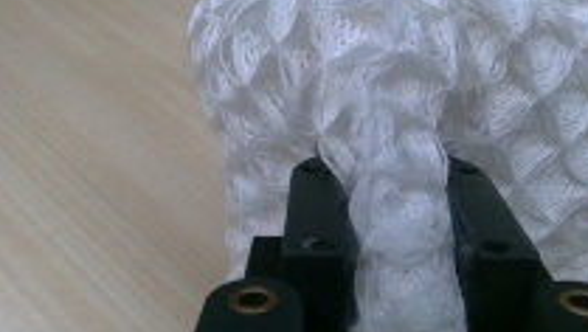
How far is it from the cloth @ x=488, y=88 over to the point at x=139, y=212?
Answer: 10.2 cm
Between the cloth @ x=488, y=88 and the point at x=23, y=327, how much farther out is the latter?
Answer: 4.8 cm
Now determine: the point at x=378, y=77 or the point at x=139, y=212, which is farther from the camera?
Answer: The point at x=139, y=212
